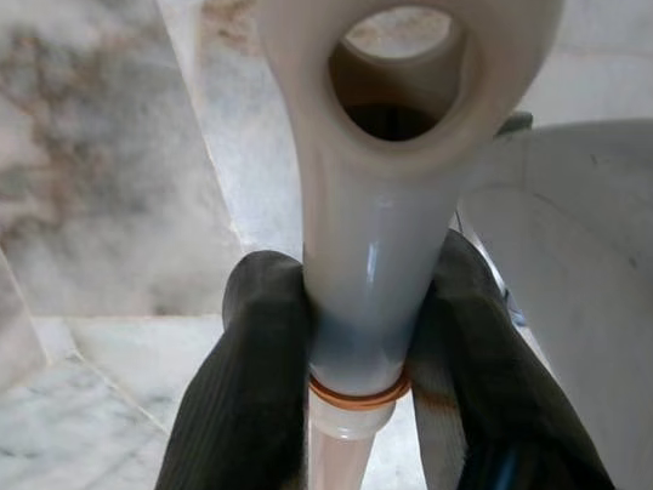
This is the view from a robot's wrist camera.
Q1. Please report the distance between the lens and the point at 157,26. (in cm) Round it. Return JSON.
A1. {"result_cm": 60}

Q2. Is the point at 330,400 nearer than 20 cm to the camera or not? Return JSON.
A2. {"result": true}

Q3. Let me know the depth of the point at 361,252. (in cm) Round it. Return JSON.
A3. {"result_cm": 7}

